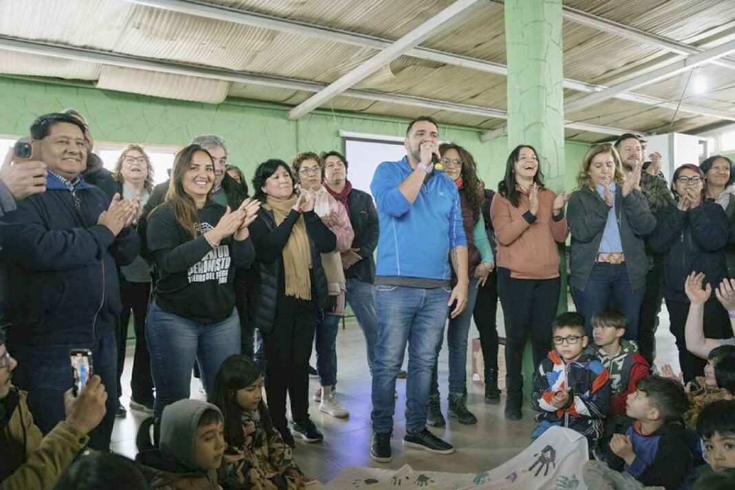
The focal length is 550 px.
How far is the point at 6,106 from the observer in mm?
5180

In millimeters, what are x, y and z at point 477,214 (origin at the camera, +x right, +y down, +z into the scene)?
(640, -178, 3201)

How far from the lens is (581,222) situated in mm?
2975

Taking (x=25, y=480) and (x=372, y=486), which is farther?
(x=372, y=486)

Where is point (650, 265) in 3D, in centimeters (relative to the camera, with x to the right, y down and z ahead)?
(161, 12, 314)

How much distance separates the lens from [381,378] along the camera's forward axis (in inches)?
99.1

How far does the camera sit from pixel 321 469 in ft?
7.89

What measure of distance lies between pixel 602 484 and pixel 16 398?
1.72 metres

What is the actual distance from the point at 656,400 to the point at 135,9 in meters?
4.25

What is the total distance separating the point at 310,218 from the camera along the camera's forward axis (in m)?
2.59

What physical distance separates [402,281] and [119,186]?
1.62 meters

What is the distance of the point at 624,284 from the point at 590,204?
0.46 m

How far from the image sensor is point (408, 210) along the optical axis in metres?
2.50

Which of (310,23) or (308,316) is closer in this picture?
(308,316)

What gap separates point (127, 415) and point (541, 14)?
341 cm

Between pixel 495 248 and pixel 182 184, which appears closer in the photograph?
pixel 182 184

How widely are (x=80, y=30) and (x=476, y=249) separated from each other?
3.64 meters

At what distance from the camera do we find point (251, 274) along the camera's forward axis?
2648 millimetres

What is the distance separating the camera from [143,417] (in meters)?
3.17

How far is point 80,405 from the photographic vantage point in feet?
4.26

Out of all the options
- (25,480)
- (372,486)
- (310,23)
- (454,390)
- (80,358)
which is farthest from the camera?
(310,23)

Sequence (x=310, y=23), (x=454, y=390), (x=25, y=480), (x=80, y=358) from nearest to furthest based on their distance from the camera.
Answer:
(x=25, y=480) → (x=80, y=358) → (x=454, y=390) → (x=310, y=23)

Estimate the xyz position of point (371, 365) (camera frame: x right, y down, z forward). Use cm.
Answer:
(2, 62, 282)
